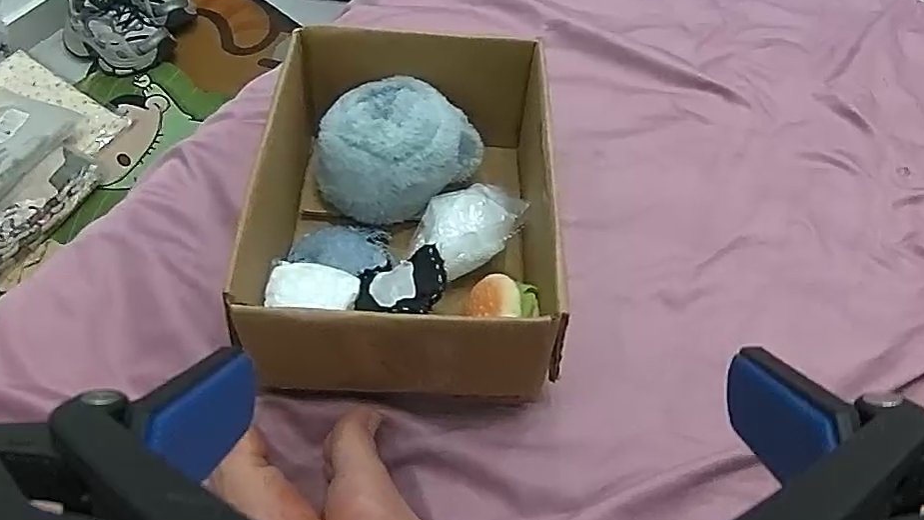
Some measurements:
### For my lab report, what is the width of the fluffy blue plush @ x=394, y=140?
9.3 centimetres

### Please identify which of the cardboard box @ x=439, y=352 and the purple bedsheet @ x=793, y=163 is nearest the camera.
the cardboard box

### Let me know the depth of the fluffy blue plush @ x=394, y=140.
40.8 centimetres

